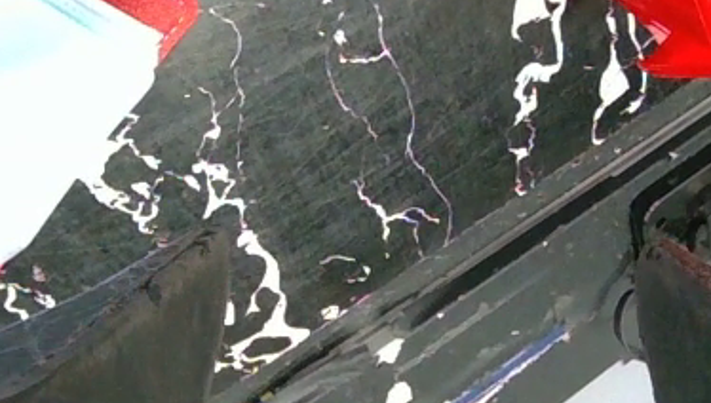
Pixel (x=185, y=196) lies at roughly 9.5 inches from the camera.
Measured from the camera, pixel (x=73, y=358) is 3.7 inches away.
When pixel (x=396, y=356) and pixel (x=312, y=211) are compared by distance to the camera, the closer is pixel (x=312, y=211).
